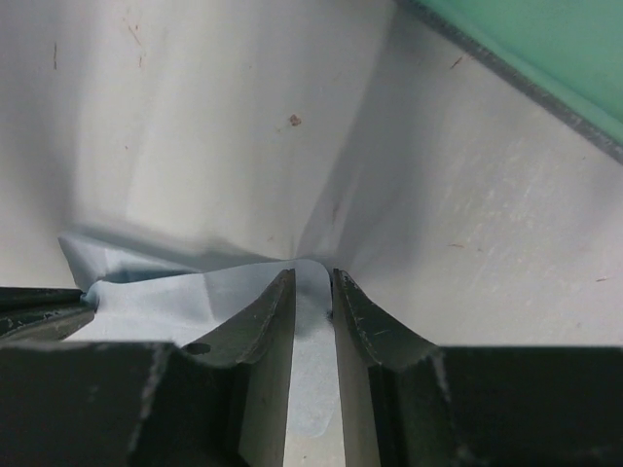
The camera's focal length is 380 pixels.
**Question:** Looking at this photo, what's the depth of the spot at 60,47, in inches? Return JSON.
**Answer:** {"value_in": 6.0}

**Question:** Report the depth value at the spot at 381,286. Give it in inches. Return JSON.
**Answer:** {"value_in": 5.9}

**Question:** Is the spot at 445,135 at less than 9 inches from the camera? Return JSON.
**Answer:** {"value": true}

